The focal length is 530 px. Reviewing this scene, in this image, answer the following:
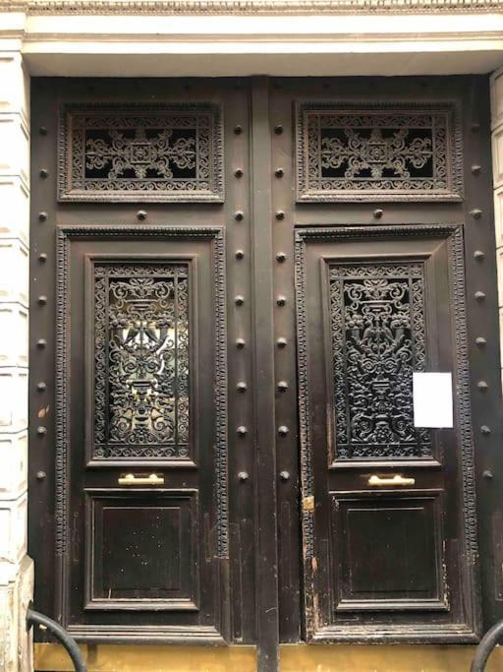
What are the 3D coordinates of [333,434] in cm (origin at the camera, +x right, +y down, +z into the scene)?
(45, 53, 289)

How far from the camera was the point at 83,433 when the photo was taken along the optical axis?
113 inches

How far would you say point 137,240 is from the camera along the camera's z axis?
296 cm

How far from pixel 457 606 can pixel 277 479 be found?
3.83ft

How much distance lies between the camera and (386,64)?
2.89 metres

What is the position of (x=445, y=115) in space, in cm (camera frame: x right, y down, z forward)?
(110, -125, 303)

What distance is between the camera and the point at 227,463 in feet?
9.43

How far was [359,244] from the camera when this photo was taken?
2.98 metres

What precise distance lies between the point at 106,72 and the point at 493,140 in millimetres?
2183

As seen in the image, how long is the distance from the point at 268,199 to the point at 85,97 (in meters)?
1.18

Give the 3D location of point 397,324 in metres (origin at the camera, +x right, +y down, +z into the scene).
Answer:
(0.80, -0.06, 2.93)

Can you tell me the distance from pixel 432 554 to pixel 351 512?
19.1 inches

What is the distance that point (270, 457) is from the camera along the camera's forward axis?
113 inches

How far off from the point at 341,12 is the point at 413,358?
1.84m

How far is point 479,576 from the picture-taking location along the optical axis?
284 cm

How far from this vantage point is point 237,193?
9.80 ft

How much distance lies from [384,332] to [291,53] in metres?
1.55

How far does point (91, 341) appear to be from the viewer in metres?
2.91
